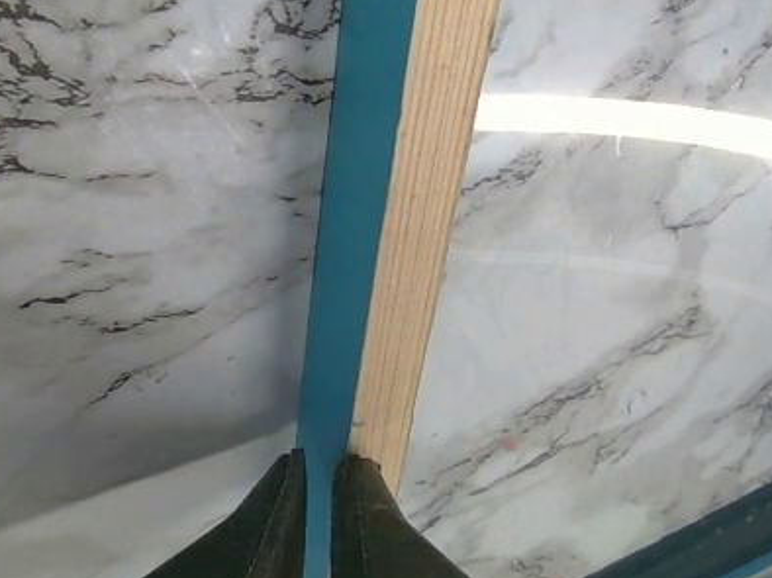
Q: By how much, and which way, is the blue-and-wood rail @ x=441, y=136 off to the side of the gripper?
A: 1.9 cm to the right
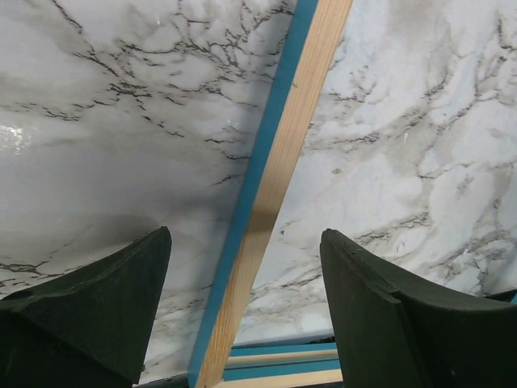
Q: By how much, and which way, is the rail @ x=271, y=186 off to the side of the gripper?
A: 1.1 cm to the right
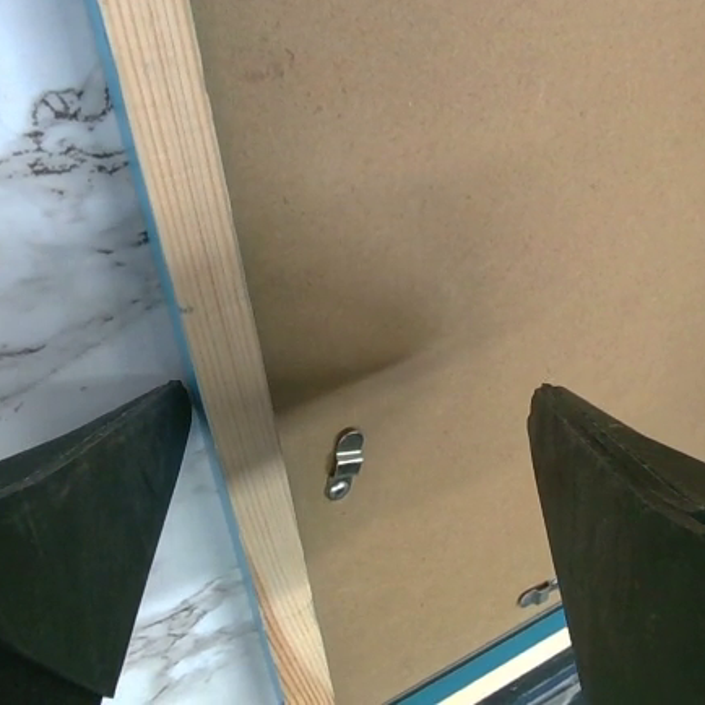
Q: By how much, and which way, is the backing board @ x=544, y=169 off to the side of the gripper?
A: 4.9 cm to the right
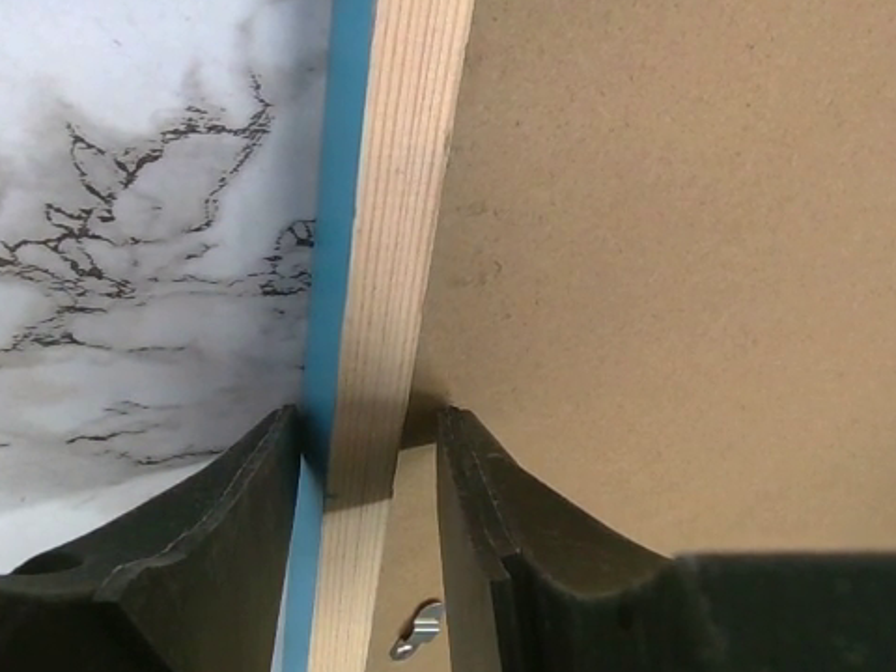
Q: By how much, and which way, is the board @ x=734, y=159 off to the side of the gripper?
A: 7.8 cm to the right
